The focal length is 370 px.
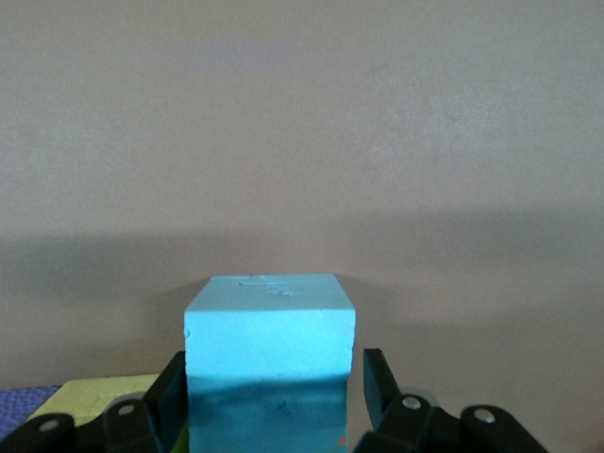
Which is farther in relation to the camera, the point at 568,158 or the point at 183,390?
the point at 568,158

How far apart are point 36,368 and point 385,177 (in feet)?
0.668

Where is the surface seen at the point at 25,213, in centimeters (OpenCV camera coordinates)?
(-13.6, -0.7, 17.7)

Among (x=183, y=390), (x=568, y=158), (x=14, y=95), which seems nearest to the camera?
(x=183, y=390)

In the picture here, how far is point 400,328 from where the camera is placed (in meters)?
0.195

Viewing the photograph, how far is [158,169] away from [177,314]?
7.4 cm

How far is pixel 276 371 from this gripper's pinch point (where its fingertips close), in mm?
36

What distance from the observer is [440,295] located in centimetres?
19.4

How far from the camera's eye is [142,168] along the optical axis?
0.177 meters

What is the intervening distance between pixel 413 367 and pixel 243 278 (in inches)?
4.12

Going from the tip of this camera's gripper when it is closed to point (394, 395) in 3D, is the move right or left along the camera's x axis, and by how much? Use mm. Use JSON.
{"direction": "right", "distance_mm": 40}

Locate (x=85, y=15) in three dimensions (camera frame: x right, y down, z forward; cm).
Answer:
(-10.2, -9.9, 16.8)

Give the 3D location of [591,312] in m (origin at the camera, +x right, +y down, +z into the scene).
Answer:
(0.160, 0.047, 0.201)

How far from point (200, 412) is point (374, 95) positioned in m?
0.159

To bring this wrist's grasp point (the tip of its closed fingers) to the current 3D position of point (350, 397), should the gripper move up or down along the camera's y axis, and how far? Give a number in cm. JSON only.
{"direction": "down", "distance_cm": 3.2}

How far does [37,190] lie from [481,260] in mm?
228

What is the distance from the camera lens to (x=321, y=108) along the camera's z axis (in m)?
0.179

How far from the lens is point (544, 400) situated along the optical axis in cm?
20.5

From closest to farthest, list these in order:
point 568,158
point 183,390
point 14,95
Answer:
point 183,390
point 14,95
point 568,158

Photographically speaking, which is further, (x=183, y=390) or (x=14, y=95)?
(x=14, y=95)

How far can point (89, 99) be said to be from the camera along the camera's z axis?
0.566 feet

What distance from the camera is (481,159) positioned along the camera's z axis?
18.8cm

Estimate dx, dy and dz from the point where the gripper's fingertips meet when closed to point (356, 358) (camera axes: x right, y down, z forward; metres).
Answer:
(0.039, 0.010, 0.031)

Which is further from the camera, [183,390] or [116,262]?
[116,262]

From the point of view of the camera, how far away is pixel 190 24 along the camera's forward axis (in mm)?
171

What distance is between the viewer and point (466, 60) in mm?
182
